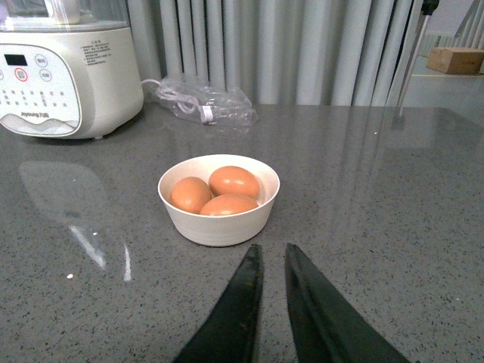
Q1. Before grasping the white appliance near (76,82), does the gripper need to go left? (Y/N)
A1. Y.

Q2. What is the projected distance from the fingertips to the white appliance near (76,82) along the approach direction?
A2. Roughly 36.3 cm.

